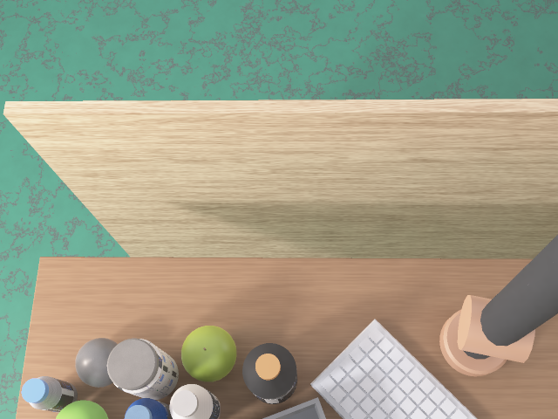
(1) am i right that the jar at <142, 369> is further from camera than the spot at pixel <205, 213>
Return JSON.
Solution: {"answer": false}
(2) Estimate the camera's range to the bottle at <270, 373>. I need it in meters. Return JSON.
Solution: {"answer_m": 0.775}
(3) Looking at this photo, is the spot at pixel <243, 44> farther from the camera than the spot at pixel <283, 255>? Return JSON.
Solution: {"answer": true}
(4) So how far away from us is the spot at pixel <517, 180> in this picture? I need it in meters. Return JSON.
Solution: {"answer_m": 1.074}
